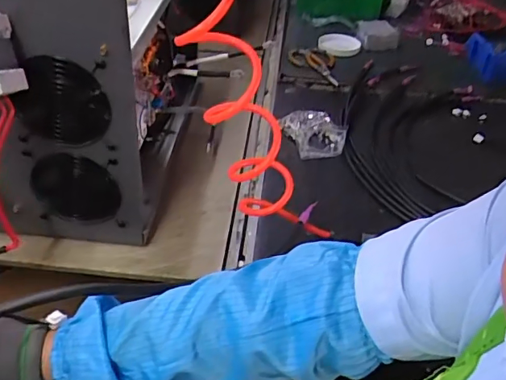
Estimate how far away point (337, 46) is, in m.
1.159
